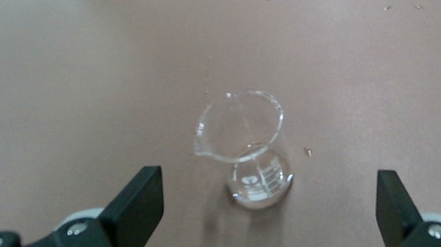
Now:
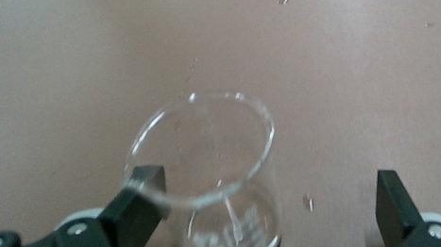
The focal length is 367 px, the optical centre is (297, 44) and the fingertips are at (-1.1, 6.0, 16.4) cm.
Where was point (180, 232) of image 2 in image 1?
[226, 177]
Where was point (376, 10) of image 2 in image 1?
out of view
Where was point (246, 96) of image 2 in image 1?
[263, 92]
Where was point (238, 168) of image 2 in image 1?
[262, 136]
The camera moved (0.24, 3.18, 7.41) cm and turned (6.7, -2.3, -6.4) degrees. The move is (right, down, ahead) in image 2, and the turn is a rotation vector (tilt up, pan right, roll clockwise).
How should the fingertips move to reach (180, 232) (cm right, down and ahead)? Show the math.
Match in image 1: (226, 177)
Lens distortion: small
Corrected for the turn = (226, 177) rotated by (-6.7, 2.3, 6.4) degrees = (221, 218)
Disparity in x = 221 − 180 = 41 px
Pixels from centre = 221 − 297 = -76 px
Depth = (focal length × move right − pixels from centre × move ahead) ÷ disparity = (367 × 0.24 − (-76) × 7.41) ÷ 41 = (88.08 − (-563.16)) ÷ 41 = 651.24 ÷ 41 = 15.9 cm
Right of the camera ≈ -5.1 cm
Down from the camera ≈ 8.3 cm
Offset = (right, down, depth) − fingertips = (-5.1, 8.3, 15.9) − (-1.1, 6.0, 16.4) = (-4.0, 2.3, -0.5) cm
Between the fingers? no
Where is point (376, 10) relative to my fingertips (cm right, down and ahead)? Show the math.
Match in image 1: out of view, so can't triangulate
Depth by eye ≈ 29.6 cm
Right of the camera = (x − centre x) × depth ÷ focal length = (376 − 297) × 29.6 ÷ 367 = 6.4 cm
Down from the camera = (y − centre y) × depth ÷ focal length = (10 − 44) × 29.6 ÷ 367 = -2.7 cm
Offset = (right, down, depth) − fingertips = (6.4, -2.7, 29.6) − (-1.1, 6.0, 16.4) = (7.5, -8.7, 13.2) cm
Between the fingers? no
